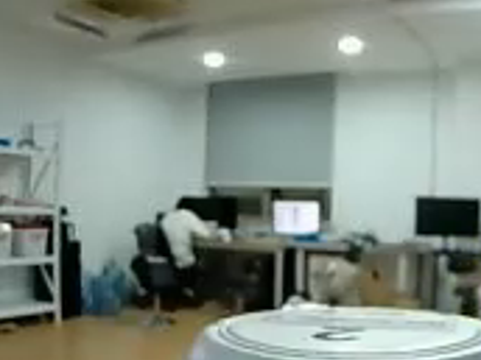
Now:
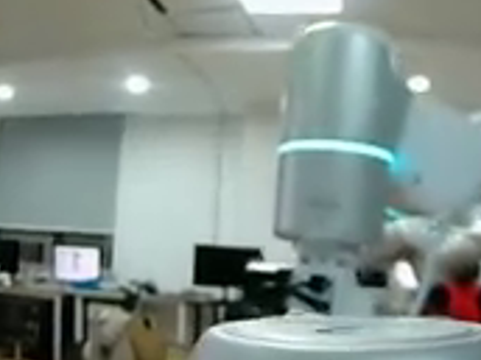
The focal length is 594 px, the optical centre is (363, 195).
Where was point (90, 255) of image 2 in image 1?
[310, 208]
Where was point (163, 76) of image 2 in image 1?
[376, 36]
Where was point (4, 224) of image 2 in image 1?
[220, 182]
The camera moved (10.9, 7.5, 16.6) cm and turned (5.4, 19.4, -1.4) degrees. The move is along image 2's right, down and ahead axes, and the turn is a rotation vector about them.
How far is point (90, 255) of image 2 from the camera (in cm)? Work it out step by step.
Match in image 1: (310, 208)
Lens distortion: too large to triangulate
Depth ~ 474.0 cm
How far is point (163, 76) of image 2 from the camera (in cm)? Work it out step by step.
Match in image 1: (376, 36)
Lens distortion: too large to triangulate
Depth ~ 447.8 cm
